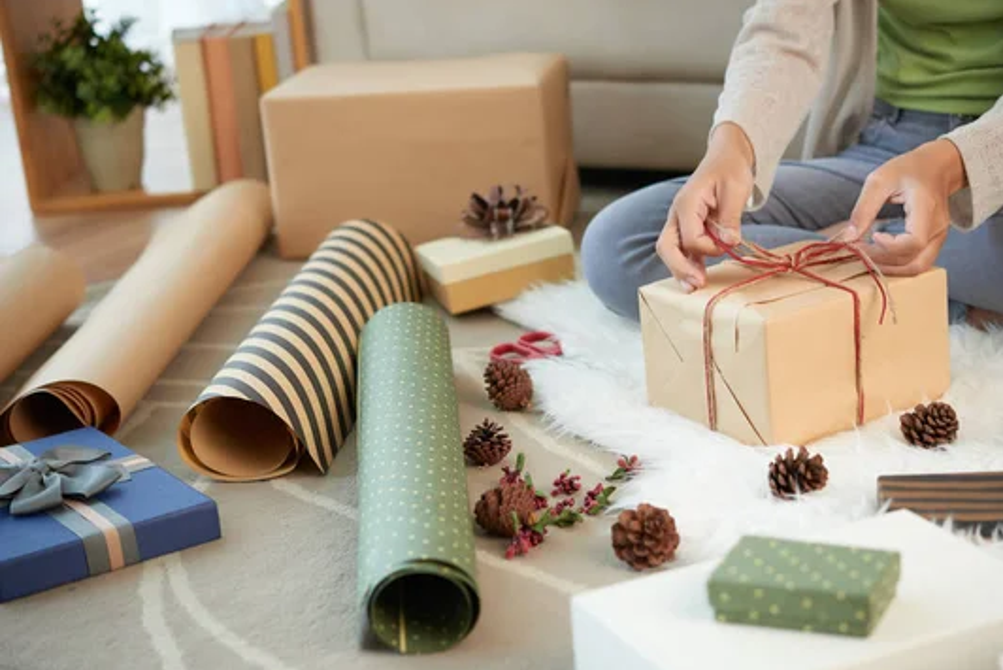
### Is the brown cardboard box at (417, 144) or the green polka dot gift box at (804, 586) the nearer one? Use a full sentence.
The nearer to the camera, of the brown cardboard box at (417, 144) and the green polka dot gift box at (804, 586), is the green polka dot gift box.

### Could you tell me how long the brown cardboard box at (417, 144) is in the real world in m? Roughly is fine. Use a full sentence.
Taking its longest dimension, the brown cardboard box at (417, 144) measures about 0.4 m.

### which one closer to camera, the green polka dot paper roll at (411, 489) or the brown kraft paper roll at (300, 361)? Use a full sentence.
Of the green polka dot paper roll at (411, 489) and the brown kraft paper roll at (300, 361), the lower depth value goes to the green polka dot paper roll.

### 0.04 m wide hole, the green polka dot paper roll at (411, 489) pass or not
no

